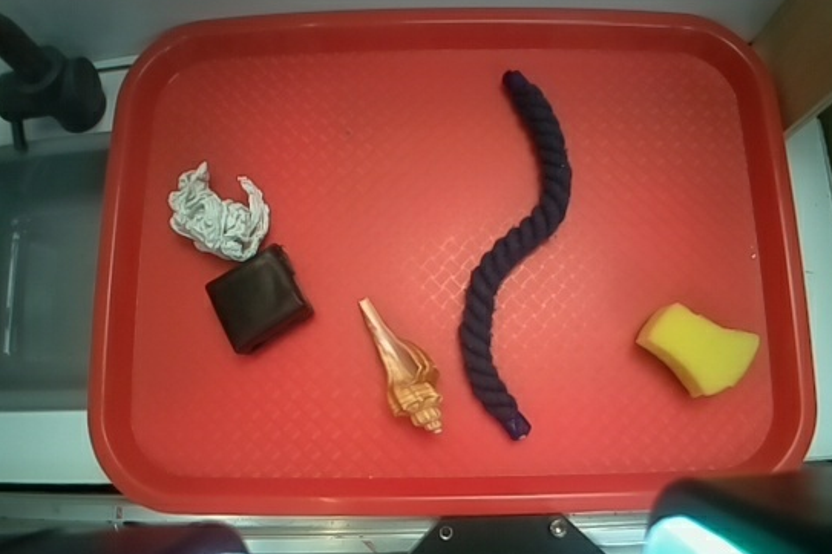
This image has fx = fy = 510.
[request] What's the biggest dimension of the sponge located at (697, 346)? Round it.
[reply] 6 cm
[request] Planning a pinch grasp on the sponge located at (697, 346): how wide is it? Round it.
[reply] 4 cm
